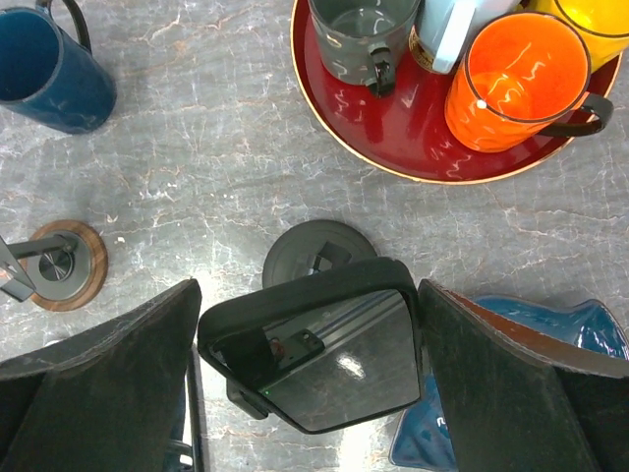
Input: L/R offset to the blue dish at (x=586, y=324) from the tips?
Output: Right 226 mm.
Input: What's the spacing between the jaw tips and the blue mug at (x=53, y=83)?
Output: ~320 mm.
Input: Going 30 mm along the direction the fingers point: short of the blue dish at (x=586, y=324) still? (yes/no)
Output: Yes.
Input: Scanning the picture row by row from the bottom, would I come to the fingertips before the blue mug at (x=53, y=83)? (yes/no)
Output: Yes.
